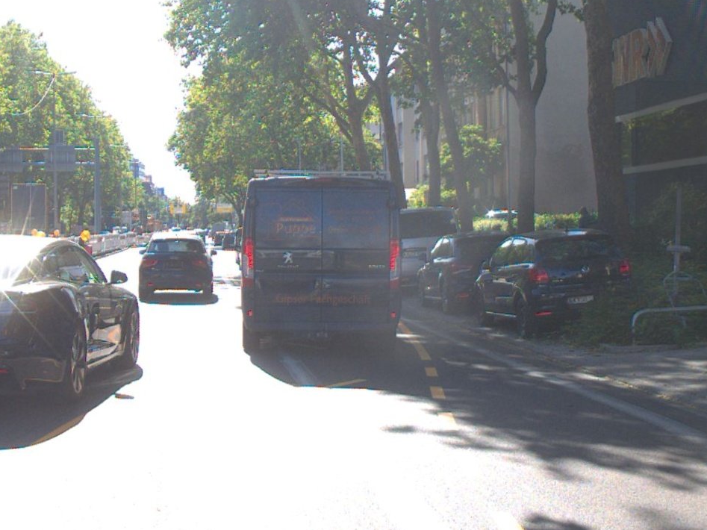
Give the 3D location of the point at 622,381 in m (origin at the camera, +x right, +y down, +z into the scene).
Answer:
(2.78, 1.15, 12.74)

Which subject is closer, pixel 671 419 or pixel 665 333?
pixel 671 419

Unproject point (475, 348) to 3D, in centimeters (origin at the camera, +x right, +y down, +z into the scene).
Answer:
(161, 106, 1627)

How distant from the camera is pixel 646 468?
803 cm

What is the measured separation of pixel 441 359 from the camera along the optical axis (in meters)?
14.7

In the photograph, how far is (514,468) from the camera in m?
7.95

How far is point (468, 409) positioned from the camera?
34.2ft

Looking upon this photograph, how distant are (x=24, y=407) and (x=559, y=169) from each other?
178 feet

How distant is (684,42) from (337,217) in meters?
24.8

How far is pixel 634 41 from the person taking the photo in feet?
130

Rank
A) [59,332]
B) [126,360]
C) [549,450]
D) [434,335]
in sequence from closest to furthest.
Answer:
[549,450], [59,332], [126,360], [434,335]

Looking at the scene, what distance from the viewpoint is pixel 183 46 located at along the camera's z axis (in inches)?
2000

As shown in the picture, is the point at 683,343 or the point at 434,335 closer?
the point at 683,343

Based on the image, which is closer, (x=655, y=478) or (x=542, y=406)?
(x=655, y=478)

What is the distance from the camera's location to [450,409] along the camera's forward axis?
10.5 metres

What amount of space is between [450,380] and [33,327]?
4.73m

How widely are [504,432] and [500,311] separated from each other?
973 cm

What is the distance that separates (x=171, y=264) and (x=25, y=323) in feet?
56.7

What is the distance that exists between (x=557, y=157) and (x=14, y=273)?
5463cm

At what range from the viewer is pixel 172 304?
25.1 meters

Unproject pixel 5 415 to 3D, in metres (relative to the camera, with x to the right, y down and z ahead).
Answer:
(-2.89, 1.19, 9.91)

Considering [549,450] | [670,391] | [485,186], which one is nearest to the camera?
[549,450]

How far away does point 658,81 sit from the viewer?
38.5 metres
